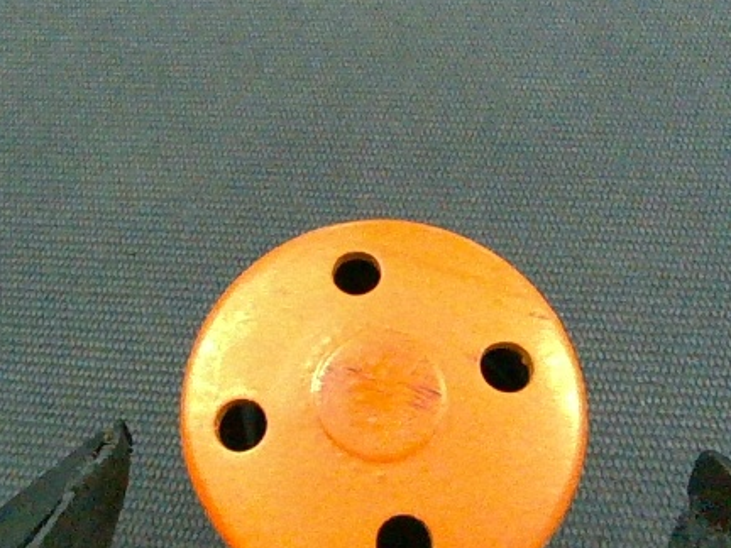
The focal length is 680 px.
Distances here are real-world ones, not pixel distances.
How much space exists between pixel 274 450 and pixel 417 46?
0.16m

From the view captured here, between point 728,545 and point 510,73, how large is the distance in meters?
0.15

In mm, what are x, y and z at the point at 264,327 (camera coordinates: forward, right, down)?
(80, -12, 6)

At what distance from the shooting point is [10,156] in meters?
0.19

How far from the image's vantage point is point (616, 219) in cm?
17.8

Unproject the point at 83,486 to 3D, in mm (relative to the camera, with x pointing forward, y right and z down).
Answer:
(83, -36, 27)

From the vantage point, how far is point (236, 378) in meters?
0.08

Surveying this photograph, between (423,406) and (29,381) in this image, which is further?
(29,381)

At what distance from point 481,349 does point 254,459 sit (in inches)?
1.12

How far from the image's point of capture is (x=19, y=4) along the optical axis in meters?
0.22

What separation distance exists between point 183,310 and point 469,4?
131 mm

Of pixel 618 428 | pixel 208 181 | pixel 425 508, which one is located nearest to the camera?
pixel 425 508

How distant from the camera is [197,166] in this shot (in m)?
0.18

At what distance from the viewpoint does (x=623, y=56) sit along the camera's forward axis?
8.09 inches

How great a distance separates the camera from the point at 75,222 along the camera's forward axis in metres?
0.18

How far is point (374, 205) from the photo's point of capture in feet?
0.58

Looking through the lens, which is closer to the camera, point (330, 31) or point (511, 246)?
point (511, 246)

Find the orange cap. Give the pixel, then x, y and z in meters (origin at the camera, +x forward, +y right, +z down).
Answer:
[384, 416], at (0.075, 0.002, 0.016)
